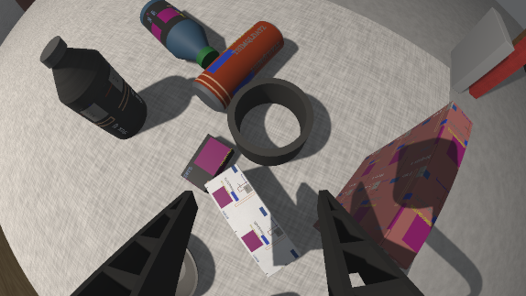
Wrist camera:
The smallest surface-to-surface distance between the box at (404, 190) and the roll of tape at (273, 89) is 6.9 centimeters.
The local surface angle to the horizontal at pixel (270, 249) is 0°.
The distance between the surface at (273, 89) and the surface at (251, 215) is 14.3 centimeters.
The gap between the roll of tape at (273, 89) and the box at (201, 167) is 0.6 centimeters.
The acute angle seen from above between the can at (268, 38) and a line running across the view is 54°.
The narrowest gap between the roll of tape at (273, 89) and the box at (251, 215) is 1.6 centimeters.
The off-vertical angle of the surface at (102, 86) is 0°.
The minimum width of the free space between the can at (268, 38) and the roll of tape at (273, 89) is 0.9 centimeters.
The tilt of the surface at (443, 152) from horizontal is 0°.
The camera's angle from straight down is 16°.
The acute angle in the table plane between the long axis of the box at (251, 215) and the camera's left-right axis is 56°.
